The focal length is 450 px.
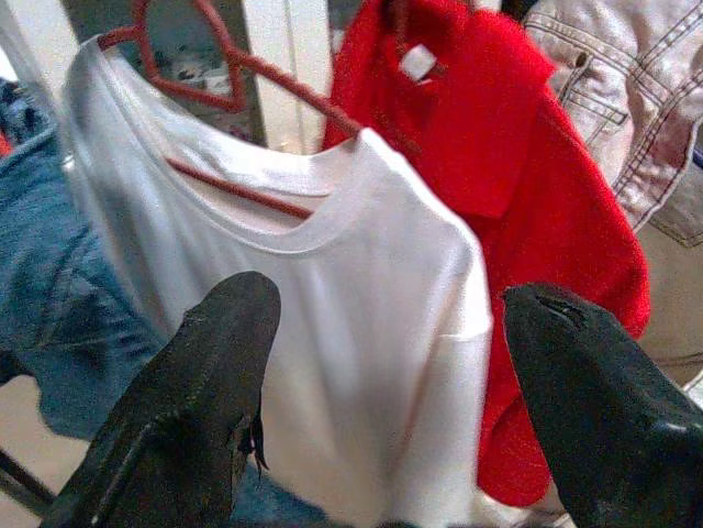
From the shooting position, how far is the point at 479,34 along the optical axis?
20.5 cm

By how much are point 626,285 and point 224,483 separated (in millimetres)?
184

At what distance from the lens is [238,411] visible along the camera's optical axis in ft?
0.253

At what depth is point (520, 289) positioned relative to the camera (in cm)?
9.6

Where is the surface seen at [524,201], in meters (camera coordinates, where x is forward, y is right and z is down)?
(0.219, 0.083, -0.030)

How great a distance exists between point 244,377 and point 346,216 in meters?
0.140

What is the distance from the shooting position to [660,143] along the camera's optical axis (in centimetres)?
29.4

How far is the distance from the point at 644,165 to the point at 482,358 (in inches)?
7.94

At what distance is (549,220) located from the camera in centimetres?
21.1

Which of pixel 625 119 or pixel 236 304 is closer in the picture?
pixel 236 304

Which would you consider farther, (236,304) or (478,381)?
(478,381)

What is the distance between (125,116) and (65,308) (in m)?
0.127

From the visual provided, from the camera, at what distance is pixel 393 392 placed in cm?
24.8

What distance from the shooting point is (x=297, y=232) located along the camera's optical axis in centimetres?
23.5

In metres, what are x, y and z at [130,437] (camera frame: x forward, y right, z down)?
(0.057, -0.029, 0.022)

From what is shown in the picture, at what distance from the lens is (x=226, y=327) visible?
76 mm

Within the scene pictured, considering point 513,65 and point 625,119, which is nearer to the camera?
point 513,65

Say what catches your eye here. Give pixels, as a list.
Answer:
- red wire hanger (210, 65)
